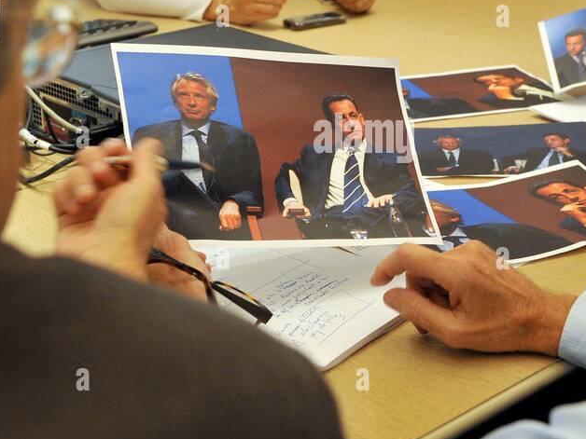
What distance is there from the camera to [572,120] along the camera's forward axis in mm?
1583

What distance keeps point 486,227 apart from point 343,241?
0.63ft

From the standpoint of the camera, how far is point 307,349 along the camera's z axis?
101 centimetres

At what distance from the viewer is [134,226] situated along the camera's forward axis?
97 cm

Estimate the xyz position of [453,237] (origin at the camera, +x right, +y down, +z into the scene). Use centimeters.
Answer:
(18, 2, 122)

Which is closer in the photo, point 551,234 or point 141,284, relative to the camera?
point 141,284

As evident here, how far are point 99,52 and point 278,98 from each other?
483 millimetres

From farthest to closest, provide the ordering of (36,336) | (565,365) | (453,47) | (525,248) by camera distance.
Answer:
(453,47) > (525,248) > (565,365) > (36,336)

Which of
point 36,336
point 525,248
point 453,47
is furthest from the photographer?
point 453,47

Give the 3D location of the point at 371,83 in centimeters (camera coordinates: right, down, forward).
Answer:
(10, -17, 133)

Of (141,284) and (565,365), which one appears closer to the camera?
(141,284)

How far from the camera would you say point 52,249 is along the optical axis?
1.18 m

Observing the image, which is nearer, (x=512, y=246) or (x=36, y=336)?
(x=36, y=336)

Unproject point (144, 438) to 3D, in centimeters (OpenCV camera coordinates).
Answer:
(-8, 11, 56)

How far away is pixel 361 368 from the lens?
100cm

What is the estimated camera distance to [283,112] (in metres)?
1.28

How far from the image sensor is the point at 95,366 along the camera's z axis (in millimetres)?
556

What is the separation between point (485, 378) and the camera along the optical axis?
3.23ft

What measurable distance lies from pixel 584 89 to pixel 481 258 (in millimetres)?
731

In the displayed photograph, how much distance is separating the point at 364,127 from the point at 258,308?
0.34 meters

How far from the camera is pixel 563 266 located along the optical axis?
118cm

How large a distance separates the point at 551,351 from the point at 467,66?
89 centimetres

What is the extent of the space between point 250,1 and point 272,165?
910 mm
